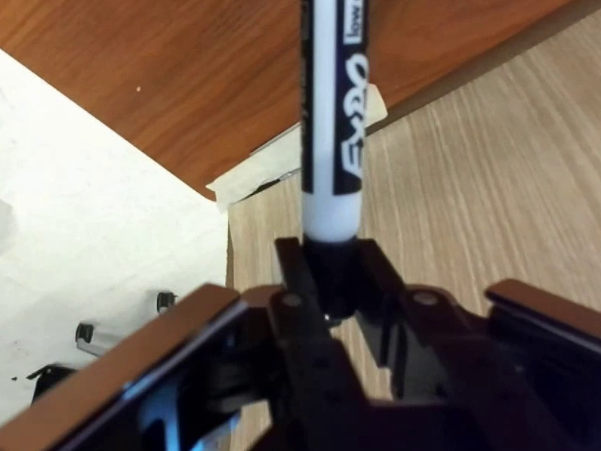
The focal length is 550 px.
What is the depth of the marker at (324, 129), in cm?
14.8
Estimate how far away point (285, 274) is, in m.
0.15
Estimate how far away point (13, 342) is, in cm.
194.1
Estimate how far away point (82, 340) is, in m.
1.85
